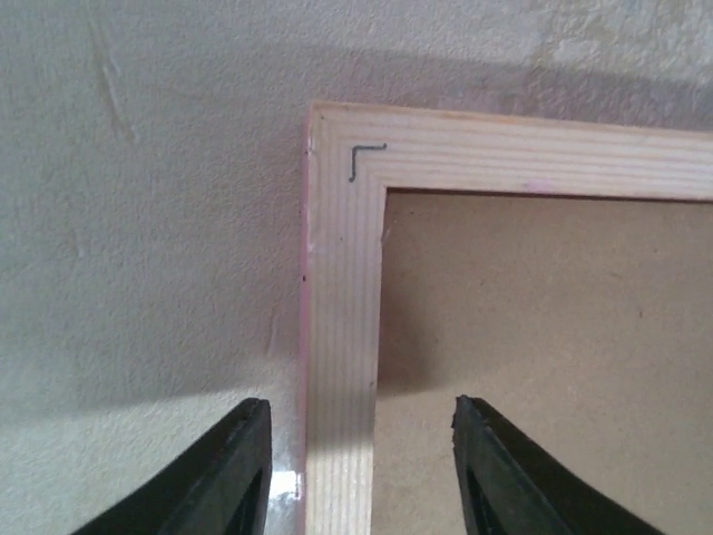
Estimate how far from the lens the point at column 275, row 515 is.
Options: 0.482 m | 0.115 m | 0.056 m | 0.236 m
0.115 m

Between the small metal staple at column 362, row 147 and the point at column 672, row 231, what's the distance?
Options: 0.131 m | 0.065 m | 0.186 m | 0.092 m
0.092 m

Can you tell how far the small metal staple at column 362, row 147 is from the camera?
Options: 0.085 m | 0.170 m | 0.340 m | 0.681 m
0.085 m

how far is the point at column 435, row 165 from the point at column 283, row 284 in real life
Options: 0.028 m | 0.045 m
0.045 m

